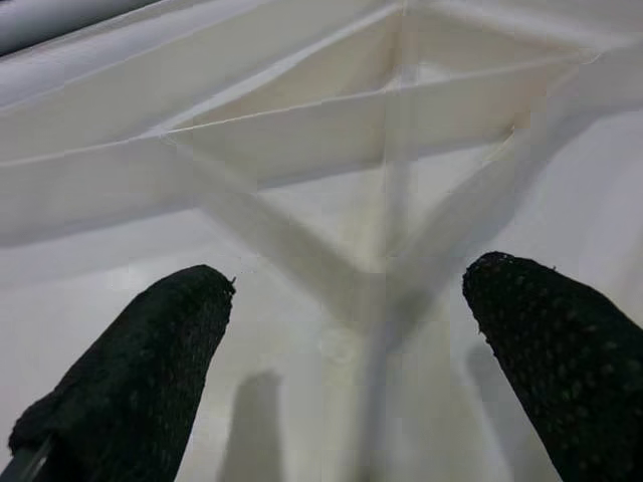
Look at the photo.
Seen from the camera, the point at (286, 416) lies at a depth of 12.1 centimeters.
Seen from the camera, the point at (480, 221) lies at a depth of 15.8 centimeters.
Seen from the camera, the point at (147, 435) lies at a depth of 6.0 centimeters.
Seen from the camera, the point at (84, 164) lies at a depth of 16.0 centimeters.
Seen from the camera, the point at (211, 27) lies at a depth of 19.9 centimeters.
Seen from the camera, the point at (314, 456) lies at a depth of 11.3 centimeters.
